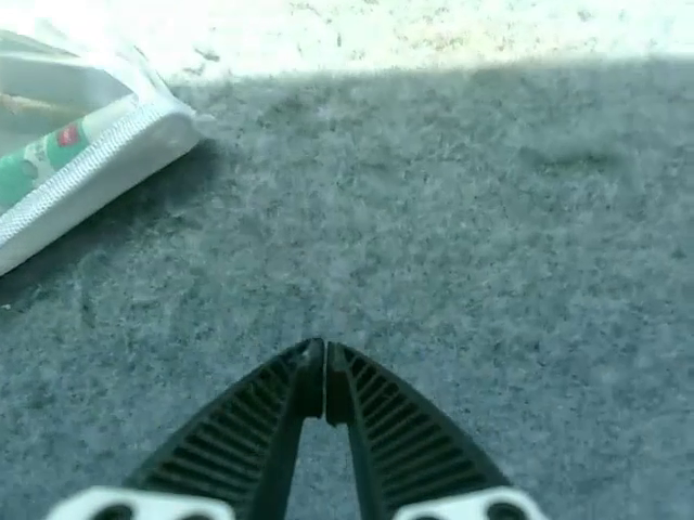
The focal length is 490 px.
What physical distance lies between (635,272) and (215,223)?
15.2 centimetres

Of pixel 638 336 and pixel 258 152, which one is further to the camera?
pixel 258 152

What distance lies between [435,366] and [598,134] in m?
0.10

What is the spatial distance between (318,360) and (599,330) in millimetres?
96

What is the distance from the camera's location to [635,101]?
0.18 m

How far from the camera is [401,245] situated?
177 mm

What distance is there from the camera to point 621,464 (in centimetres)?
14.8

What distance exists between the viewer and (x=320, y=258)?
18.1 centimetres

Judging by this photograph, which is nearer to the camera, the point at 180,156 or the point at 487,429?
the point at 487,429

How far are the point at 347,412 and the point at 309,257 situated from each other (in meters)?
0.08

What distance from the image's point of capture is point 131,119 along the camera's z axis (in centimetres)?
17.5

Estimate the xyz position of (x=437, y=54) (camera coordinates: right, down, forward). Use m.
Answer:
(0.031, -0.083, 0.197)

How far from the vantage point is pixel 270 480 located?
0.09 metres

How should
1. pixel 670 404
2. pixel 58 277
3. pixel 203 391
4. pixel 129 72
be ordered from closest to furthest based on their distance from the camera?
pixel 670 404, pixel 203 391, pixel 58 277, pixel 129 72

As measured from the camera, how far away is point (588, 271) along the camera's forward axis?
16.5 centimetres

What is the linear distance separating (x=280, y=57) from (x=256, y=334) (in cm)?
11.7

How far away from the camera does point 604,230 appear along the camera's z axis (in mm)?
168

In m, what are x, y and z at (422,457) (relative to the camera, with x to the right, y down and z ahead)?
(0.011, 0.036, 0.089)

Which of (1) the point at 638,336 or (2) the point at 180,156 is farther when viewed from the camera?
(2) the point at 180,156

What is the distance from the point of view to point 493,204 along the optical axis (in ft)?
0.58

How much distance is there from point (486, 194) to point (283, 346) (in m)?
0.09

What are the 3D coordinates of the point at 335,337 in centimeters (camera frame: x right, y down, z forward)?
(-0.8, 2.7, 17.2)

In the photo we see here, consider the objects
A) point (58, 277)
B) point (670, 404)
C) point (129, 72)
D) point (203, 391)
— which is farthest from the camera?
point (129, 72)
